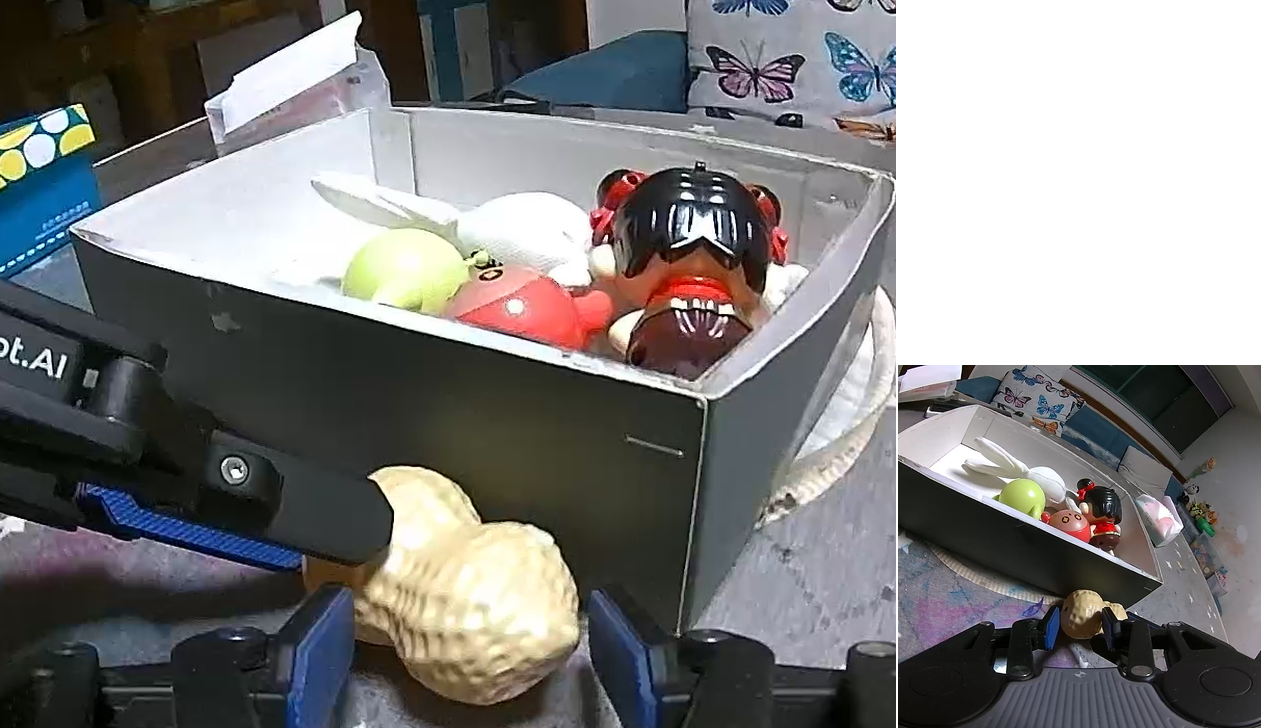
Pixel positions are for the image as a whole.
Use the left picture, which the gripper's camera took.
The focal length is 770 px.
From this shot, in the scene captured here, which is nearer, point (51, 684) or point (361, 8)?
point (51, 684)

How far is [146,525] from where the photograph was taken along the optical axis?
17.8 cm

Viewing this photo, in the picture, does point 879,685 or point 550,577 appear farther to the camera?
point 550,577

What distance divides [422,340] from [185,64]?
3002 mm

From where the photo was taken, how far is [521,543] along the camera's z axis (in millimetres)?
144

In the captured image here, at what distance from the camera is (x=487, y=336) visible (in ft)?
0.556

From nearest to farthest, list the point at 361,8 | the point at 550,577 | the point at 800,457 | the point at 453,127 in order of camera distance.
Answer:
the point at 550,577
the point at 800,457
the point at 453,127
the point at 361,8

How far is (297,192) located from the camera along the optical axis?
394 mm

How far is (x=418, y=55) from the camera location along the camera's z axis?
269.4cm

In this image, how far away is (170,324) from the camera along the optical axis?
0.262 metres

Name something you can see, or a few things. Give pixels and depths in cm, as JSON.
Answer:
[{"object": "butterfly cushion", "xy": [825, 56], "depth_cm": 135.8}]

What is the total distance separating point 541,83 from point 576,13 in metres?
0.842

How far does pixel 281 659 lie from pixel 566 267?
19.5 centimetres

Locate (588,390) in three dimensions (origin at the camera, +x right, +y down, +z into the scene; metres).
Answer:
(0.028, 0.005, 0.154)

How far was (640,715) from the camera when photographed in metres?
0.091

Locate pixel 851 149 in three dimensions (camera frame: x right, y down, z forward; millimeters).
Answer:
(291, -161, 495)

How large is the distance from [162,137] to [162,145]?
0.145 feet

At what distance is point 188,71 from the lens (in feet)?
9.119
